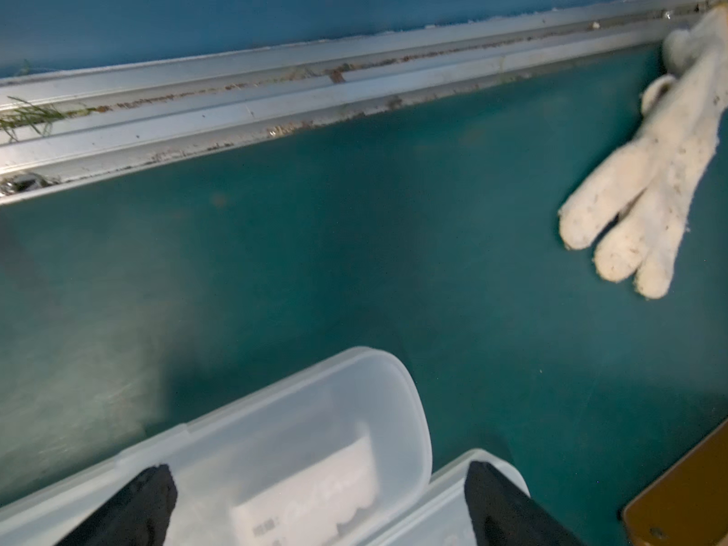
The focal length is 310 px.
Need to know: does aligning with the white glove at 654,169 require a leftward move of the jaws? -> No
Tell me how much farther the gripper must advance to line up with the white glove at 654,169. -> 14 cm
